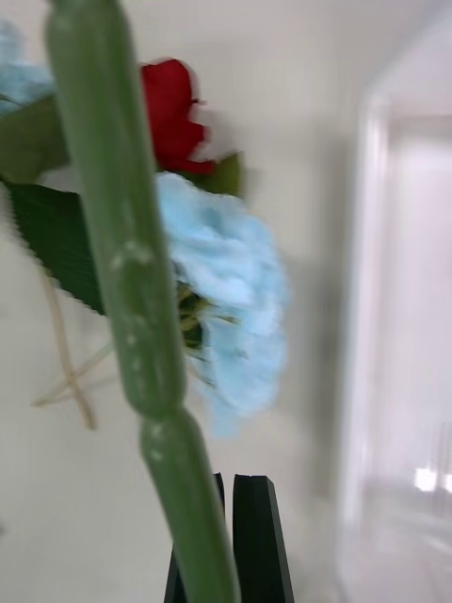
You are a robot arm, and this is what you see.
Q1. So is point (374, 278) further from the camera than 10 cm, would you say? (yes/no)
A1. yes

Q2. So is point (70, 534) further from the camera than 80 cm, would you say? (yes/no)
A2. no

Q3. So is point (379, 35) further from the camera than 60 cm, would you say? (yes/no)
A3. no

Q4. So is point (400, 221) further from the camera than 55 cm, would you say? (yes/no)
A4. no

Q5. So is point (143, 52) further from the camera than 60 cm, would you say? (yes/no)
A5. no

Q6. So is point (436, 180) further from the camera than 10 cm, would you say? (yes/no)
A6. yes

